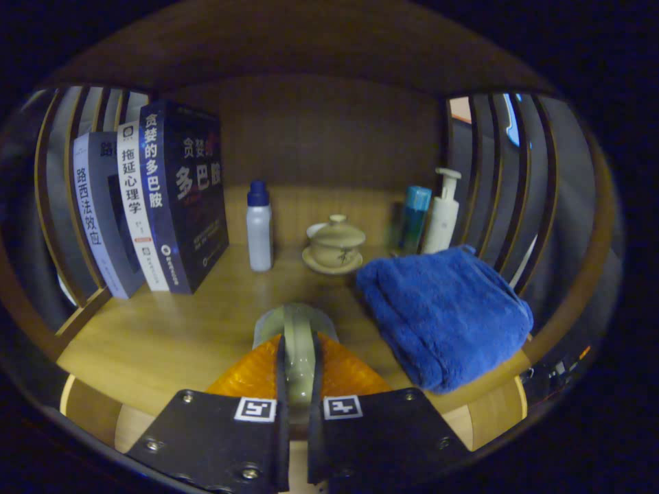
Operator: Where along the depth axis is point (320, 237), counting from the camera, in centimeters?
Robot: 29.8 centimeters
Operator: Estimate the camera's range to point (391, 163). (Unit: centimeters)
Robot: 36.1 centimeters
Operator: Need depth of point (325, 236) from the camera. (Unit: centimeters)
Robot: 29.6 centimeters
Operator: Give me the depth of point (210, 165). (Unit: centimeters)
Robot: 27.3 centimeters
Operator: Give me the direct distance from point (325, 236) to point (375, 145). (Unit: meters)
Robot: 0.206 meters
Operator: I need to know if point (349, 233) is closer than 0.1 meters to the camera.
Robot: no
